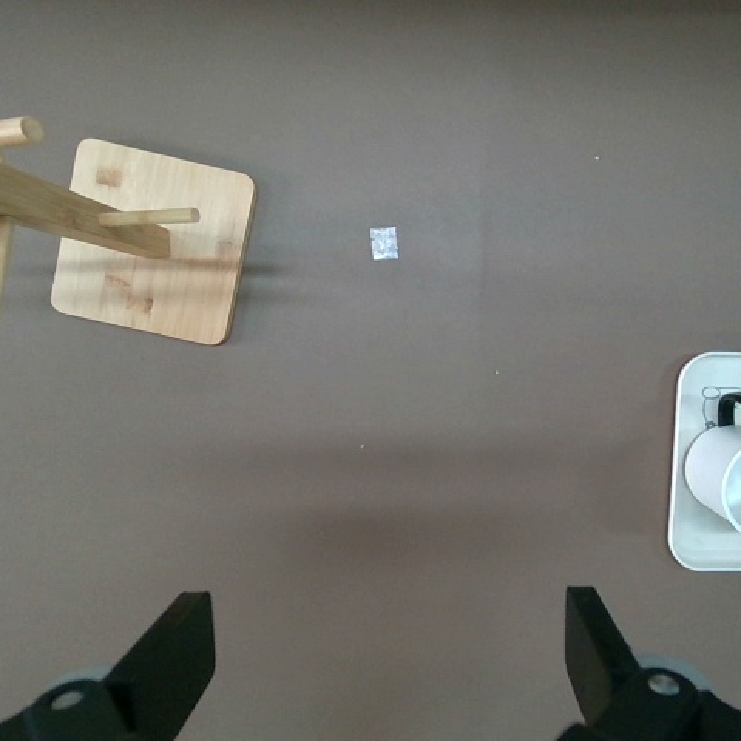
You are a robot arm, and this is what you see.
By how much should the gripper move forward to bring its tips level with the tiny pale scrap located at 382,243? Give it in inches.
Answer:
approx. 16 in
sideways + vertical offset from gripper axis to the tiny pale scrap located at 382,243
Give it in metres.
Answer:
left: 0.04 m, then up: 0.15 m
